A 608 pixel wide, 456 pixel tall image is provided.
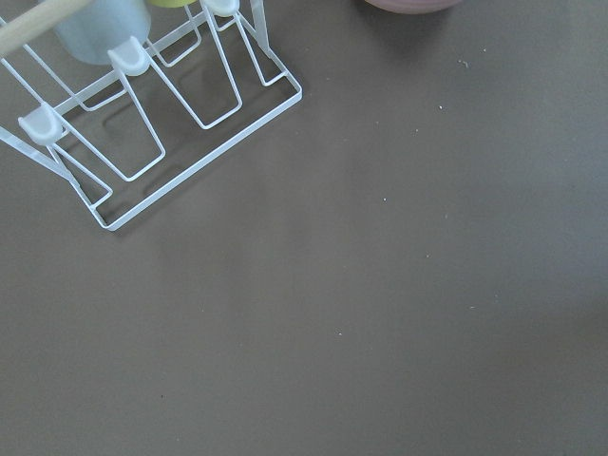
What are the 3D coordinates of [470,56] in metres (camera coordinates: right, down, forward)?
(0.169, -0.177, 0.449)

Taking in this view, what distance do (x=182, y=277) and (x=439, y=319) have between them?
23.7 cm

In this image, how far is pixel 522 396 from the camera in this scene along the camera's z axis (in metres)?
0.39

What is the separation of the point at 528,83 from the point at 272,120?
260 mm

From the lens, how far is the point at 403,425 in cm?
38.3

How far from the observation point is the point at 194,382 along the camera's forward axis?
1.275 ft

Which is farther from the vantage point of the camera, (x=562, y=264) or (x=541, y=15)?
(x=541, y=15)

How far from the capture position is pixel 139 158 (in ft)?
1.40

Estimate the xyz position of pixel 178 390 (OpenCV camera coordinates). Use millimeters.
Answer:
(-111, 141, 387)

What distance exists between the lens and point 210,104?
17.16 inches

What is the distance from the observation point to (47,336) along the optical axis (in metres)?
0.40

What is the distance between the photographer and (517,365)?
15.45 inches

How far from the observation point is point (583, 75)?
446 millimetres

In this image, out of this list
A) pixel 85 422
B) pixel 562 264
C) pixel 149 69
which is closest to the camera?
pixel 85 422

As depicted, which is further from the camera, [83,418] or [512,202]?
[512,202]

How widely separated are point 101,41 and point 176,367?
274mm

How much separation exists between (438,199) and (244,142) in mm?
195

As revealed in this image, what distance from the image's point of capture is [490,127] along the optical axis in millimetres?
434

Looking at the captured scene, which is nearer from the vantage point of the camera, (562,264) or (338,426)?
(338,426)

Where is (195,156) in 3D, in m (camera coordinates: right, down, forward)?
(-0.105, -0.072, 0.427)

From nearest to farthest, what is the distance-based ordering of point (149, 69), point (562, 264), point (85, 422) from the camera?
1. point (85, 422)
2. point (562, 264)
3. point (149, 69)

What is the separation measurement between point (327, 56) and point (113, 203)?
10.05 inches

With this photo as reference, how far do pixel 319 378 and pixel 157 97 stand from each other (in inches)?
12.23
